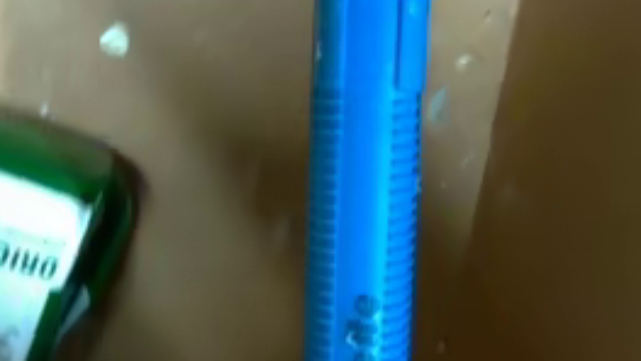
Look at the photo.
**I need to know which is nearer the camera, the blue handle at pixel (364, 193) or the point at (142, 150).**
the blue handle at pixel (364, 193)

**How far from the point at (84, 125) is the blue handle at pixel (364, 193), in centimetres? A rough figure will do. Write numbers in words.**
seven centimetres

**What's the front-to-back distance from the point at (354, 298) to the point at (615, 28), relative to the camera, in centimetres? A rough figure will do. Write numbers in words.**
three centimetres

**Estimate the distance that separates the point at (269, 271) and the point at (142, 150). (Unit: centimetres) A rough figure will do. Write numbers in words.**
three centimetres

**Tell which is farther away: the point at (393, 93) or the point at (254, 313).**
the point at (254, 313)

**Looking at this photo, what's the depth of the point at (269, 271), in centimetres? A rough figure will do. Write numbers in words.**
fourteen centimetres

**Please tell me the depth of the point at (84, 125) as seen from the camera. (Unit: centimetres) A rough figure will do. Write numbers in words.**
thirteen centimetres

